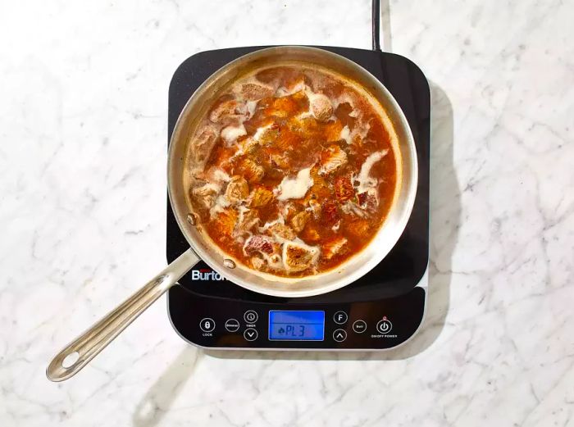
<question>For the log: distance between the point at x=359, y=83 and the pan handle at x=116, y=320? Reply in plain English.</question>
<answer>Just about 39.2 cm.</answer>
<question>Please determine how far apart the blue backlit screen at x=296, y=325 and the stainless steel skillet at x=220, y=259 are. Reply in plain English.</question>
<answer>Somewhere around 13.2 cm.</answer>
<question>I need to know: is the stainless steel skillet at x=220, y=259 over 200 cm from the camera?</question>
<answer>no</answer>
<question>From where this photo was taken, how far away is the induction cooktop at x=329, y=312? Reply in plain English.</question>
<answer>Maybe 101.4 cm.</answer>
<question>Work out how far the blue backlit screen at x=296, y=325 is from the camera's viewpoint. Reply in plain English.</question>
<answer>That's 101.8 cm.</answer>
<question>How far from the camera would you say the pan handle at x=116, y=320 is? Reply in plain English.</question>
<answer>About 91.8 cm from the camera.</answer>
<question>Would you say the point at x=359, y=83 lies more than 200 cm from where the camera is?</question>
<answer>no</answer>
